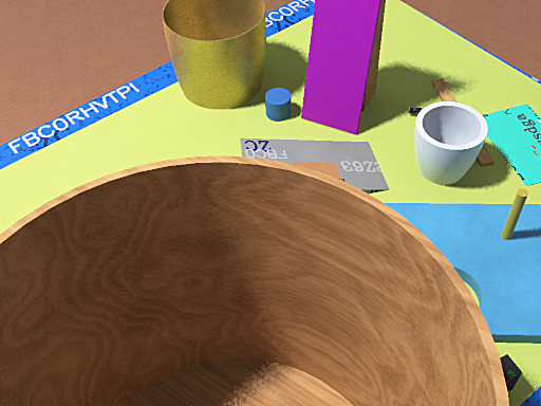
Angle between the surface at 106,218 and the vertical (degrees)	3
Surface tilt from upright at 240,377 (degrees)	90
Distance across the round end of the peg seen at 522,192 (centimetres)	0.7
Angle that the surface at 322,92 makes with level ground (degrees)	76
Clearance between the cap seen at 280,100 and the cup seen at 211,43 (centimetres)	1.7
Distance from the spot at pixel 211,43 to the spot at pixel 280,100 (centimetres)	7.9
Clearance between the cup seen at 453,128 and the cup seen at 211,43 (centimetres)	15.0
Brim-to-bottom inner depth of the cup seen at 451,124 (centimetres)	4.5
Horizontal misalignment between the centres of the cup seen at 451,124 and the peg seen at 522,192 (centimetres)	8.6
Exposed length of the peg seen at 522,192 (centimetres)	4.8
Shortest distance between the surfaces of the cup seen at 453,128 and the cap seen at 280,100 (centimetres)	11.6
